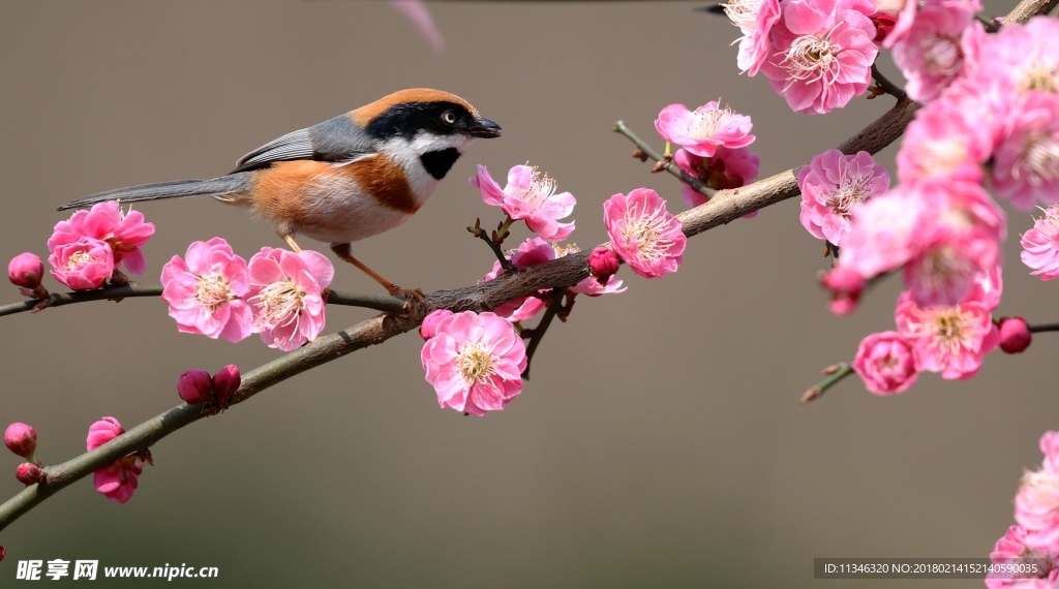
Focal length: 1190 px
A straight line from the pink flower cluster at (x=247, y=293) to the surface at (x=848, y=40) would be 0.14m long.
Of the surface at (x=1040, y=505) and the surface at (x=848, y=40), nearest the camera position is the surface at (x=1040, y=505).
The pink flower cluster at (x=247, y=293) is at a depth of 0.26m.
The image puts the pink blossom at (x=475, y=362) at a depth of 0.26m.
